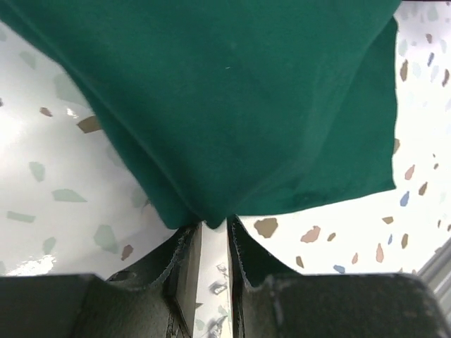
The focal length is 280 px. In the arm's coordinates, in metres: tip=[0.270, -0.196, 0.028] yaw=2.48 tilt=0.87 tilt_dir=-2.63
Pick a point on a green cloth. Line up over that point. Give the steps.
Green cloth: pixel (242, 107)
Where the gripper would land: (210, 214)
Gap right in the picture: about 0.018 m
Gap up in the picture: about 0.061 m
Picture right, in the arm's axes = (cos(yaw), sin(yaw)) = (cos(2.48), sin(2.48)) = (-0.789, 0.614)
Picture up, in the arm's axes = (-sin(yaw), cos(yaw)) = (-0.614, -0.789)
Move = gap right * picture right + gap up * picture up = 0.018 * (-0.789, 0.614) + 0.061 * (-0.614, -0.789) = (-0.052, -0.037) m
Target = tip + move = (0.270, -0.196) + (-0.052, -0.037) = (0.218, -0.233) m
Length of the move = sqrt((-0.052)^2 + (-0.037)^2) = 0.064 m
Lined up before moving (within 0.02 m)? 0.064 >= 0.02, so no
